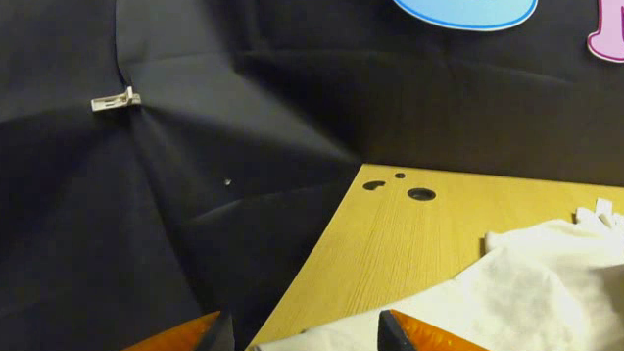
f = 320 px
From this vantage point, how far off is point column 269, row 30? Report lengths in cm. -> 53.3
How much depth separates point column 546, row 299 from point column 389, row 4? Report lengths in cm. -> 22.7
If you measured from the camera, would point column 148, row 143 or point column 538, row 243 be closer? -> point column 538, row 243
